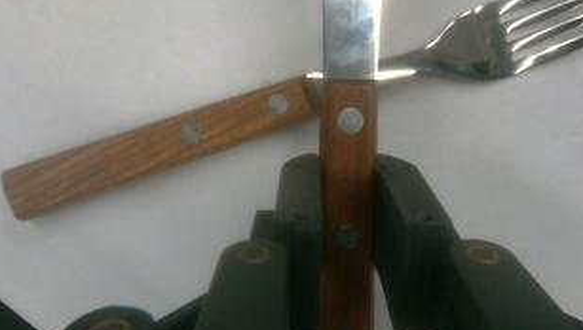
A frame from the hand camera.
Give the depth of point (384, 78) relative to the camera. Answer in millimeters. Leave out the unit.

132

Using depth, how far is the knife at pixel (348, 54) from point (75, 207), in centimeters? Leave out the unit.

10.3

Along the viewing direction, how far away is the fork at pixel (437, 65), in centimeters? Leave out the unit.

13.1

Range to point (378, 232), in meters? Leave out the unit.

0.084

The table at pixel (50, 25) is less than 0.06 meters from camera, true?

no

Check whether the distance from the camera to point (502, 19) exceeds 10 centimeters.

yes

